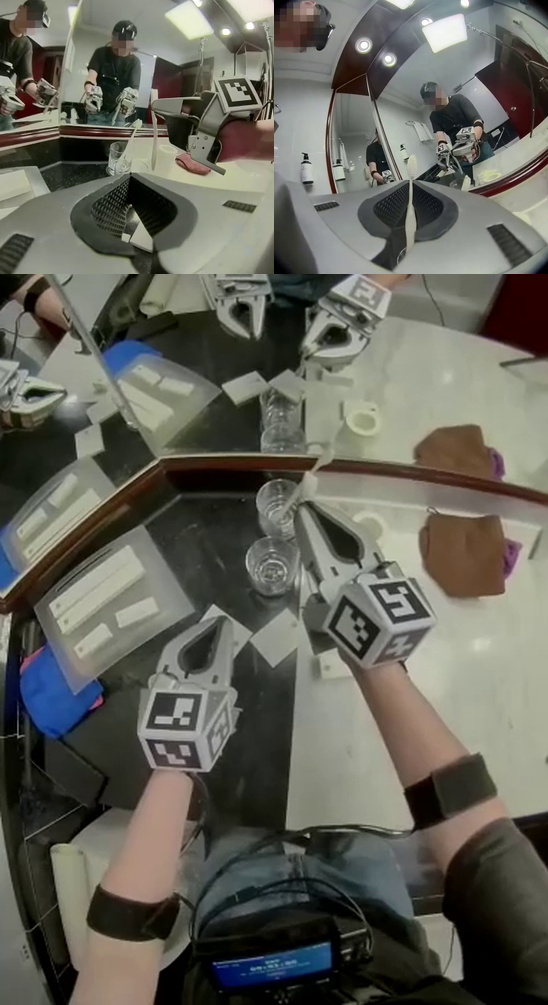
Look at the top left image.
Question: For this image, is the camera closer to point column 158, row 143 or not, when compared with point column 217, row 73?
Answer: Yes.

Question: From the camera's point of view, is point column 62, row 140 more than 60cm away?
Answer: No.

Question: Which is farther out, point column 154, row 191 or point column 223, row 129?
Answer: point column 223, row 129

